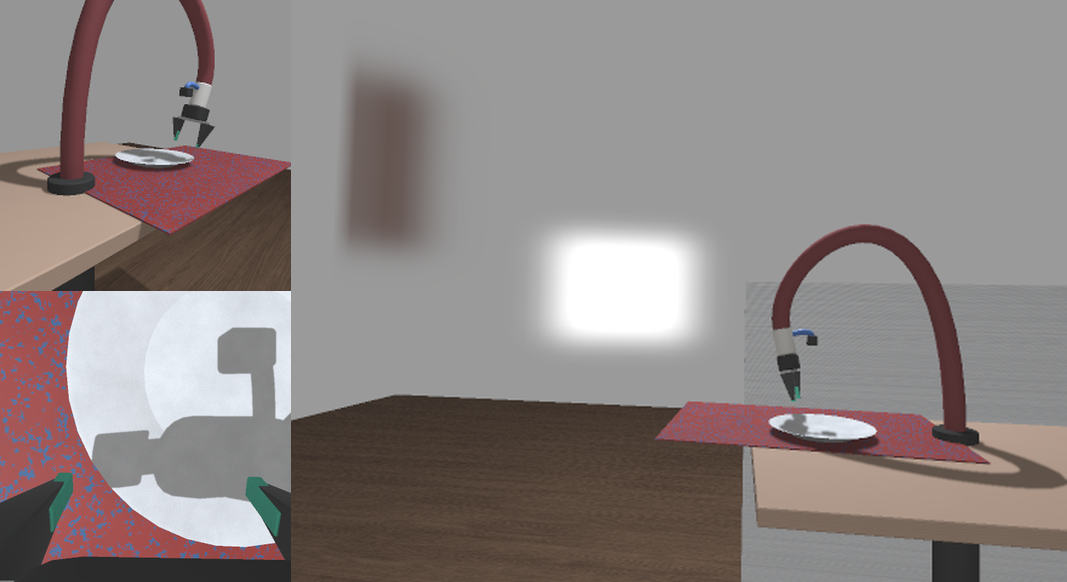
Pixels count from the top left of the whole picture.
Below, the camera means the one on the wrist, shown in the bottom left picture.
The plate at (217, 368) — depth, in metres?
From the lens, the plate at (217, 368) is about 0.187 metres away.
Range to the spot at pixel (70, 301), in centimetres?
The z-distance from the camera to the spot at pixel (70, 301) is 17.6 centimetres.
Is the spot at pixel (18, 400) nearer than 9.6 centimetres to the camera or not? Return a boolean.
false
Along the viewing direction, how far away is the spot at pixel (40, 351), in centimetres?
The distance between the lens and the spot at pixel (40, 351) is 17.7 centimetres.
